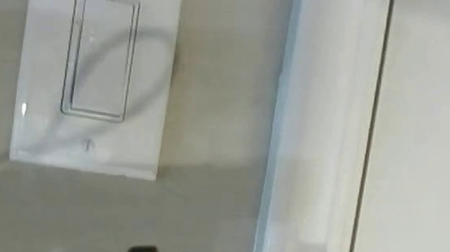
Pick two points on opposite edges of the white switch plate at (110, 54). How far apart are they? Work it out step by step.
True span ≈ 7.8 cm
Endpoints: (23, 42), (172, 63)
Span in the image = √((172 - 23)² + (63 - 42)²) = 150 px
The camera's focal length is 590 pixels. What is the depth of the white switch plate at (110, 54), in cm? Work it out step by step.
Distance from the camera = focal length · true span / span in the image = 590 · 7.8 / 150 = 30.7 cm
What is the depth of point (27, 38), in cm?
30.6
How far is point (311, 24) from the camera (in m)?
0.343
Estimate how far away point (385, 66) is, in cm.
36.4
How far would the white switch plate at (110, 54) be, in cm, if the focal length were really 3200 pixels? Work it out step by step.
Distance from the camera = focal length · true span / span in the image = 3200 · 7.8 / 150 = 166.4 cm
